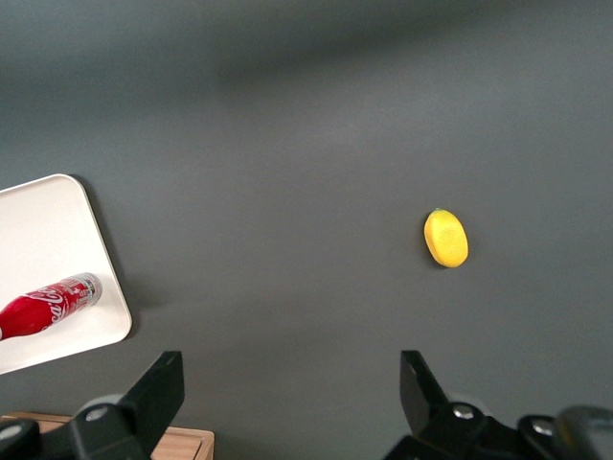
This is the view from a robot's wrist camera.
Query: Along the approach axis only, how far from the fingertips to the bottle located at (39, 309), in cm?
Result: 24.1
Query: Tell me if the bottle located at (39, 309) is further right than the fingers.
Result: No.
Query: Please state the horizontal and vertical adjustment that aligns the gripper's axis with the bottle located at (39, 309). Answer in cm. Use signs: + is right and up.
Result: (-29.1, -6.5)
